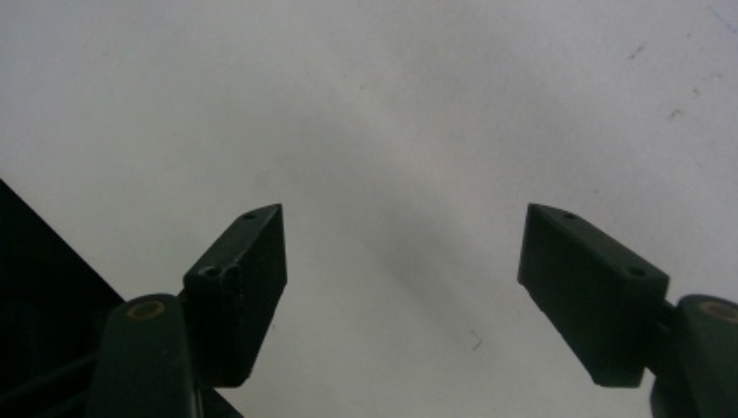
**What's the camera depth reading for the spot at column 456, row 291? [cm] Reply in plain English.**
Roughly 15.7 cm.

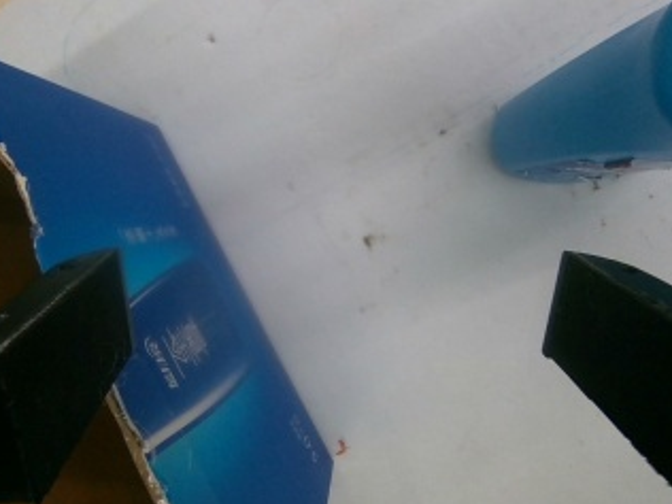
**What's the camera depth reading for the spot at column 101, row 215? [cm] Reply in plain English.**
Roughly 16.9 cm.

